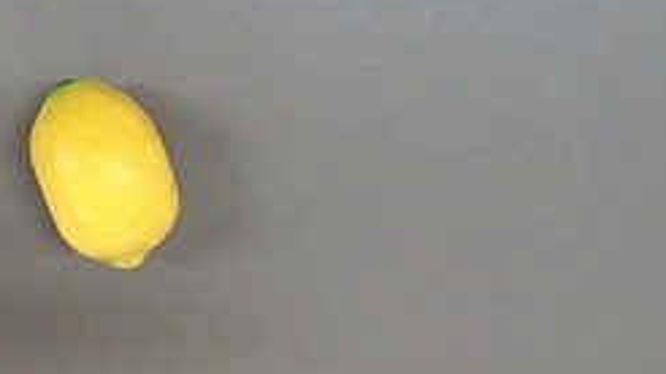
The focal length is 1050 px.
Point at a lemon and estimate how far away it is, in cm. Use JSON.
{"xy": [96, 153], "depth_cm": 47.3}
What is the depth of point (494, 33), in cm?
50.9
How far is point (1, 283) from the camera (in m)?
0.545
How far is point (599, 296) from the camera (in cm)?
54.1
